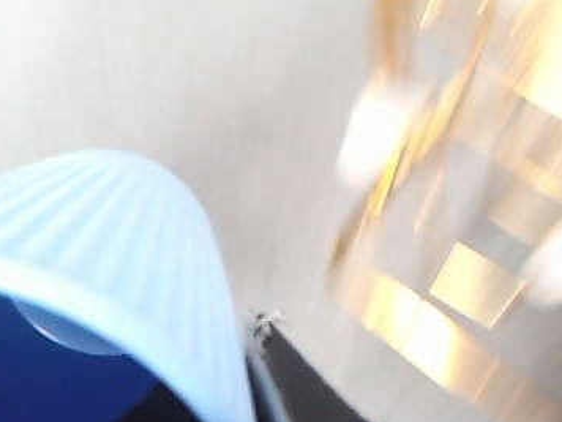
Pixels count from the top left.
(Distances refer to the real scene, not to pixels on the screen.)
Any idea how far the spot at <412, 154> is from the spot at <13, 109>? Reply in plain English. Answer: That's roughly 0.266 meters.
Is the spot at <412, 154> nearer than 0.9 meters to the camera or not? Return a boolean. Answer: True
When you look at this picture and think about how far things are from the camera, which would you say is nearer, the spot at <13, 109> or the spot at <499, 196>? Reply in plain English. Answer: That's the spot at <499, 196>.
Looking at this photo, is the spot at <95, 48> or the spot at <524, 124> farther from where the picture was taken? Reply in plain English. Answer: I'd go with the spot at <95, 48>.
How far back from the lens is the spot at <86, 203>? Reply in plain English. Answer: 0.140 meters, roughly.
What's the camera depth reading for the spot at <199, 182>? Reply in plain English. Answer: The depth is 0.432 meters.
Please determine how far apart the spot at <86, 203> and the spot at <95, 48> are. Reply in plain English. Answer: Around 0.372 meters, point to point.
